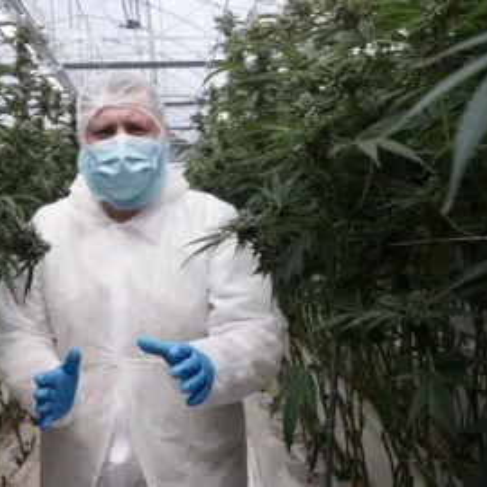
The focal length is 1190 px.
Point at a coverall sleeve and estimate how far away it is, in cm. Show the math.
Pixel: (240, 327)
Edges: (235, 240), (242, 399)
Size in pixels = √((242 − 235)² + (399 − 240)²) = 159 px
Physical size ≈ 32.3 cm
Distance = focal length × physical size ÷ size in pixels = 1190 × 32.3 ÷ 159 = 241.7 cm
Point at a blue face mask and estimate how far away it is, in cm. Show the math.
Pixel: (125, 170)
Edges: (78, 170), (165, 168)
Size in pixels = √((165 − 78)² + (170 − 168)²) = 87 px
Physical size ≈ 18.6 cm
Distance = focal length × physical size ÷ size in pixels = 1190 × 18.6 ÷ 87 = 254.4 cm
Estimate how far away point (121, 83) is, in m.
2.596
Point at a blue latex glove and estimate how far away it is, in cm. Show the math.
Pixel: (56, 390)
Edges: (40, 428), (76, 349)
Size in pixels = √((76 − 40)² + (428 − 349)²) = 87 px
Physical size ≈ 16.9 cm
Distance = focal length × physical size ÷ size in pixels = 1190 × 16.9 ÷ 87 = 231.2 cm
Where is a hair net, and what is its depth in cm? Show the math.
Pixel: (118, 98)
Edges: (78, 101), (157, 94)
Size in pixels = √((157 − 78)² + (101 − 94)²) = 79 px
Physical size ≈ 17.5 cm
Distance = focal length × physical size ÷ size in pixels = 1190 × 17.5 ÷ 79 = 263.6 cm
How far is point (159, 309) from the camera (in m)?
2.464
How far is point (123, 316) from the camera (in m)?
2.478
